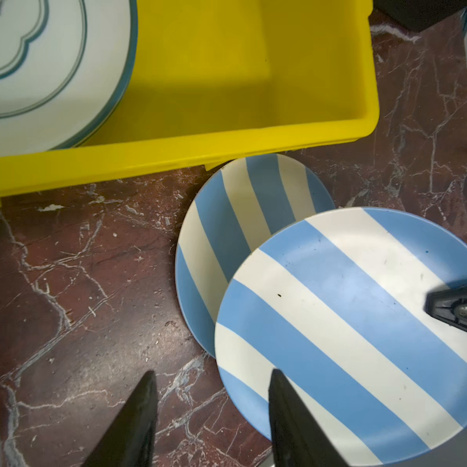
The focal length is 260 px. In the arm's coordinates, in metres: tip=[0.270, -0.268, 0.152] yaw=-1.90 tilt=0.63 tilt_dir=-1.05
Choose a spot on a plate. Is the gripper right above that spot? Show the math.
Plate: at (393, 378)
Going straight down, the gripper lands at: (138, 296)
Offset right in the picture: about 0.173 m
Offset up in the picture: about -0.056 m
Picture right, in the arm's axes = (cos(yaw), sin(yaw)) = (cos(-1.90), sin(-1.90)) = (-0.323, -0.946)
Picture up, in the arm's axes = (-sin(yaw), cos(yaw)) = (0.946, -0.323)
Move = offset right * picture right + offset up * picture up = 0.173 * (-0.323, -0.946) + (-0.056) * (0.946, -0.323) = (-0.109, -0.146) m
New position = tip + move = (0.270, -0.268) + (-0.109, -0.146) = (0.161, -0.414) m
Distance to move = sqrt((-0.109)^2 + (-0.146)^2) = 0.182 m
Lined up (within 0.02 m)? 0.182 >= 0.02, so no
